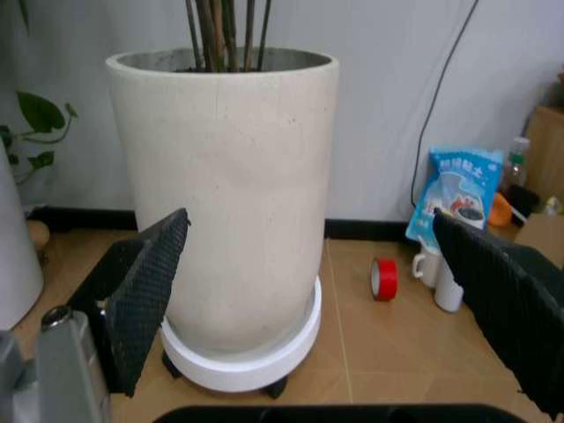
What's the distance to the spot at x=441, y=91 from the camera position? About 86.6 cm from the camera.
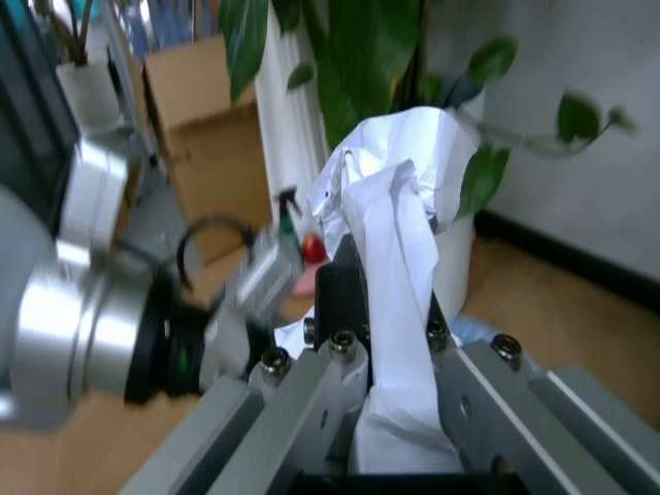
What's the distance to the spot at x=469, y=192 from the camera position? About 51.3 cm from the camera.
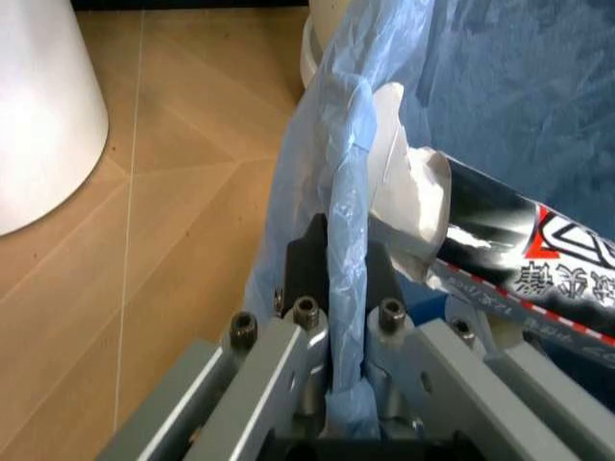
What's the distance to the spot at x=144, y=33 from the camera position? About 76.8 cm from the camera.
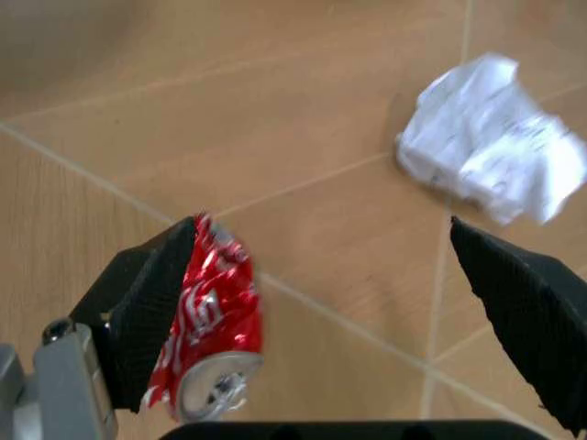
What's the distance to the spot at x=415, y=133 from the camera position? About 26.4 cm from the camera.
